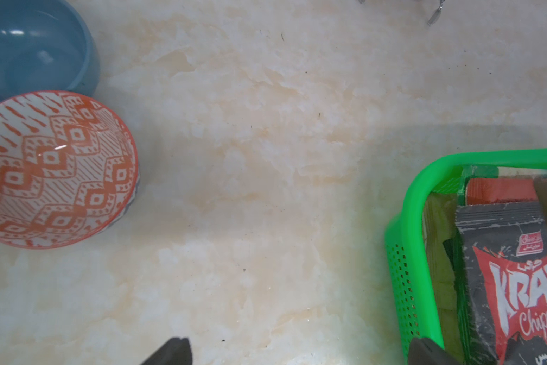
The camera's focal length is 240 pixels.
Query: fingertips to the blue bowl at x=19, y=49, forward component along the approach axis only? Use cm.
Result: I'd say 19.8 cm.
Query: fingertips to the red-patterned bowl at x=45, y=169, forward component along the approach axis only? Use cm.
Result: I'd say 13.2 cm.
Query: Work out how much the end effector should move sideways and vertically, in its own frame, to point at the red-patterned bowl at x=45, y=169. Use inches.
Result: It's 8.3 in left and 1.0 in up in the gripper's frame.
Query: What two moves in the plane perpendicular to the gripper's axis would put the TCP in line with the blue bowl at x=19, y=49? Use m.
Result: To line the gripper up with the blue bowl at x=19, y=49 in its own frame, it should move 0.254 m left and 0.114 m up.
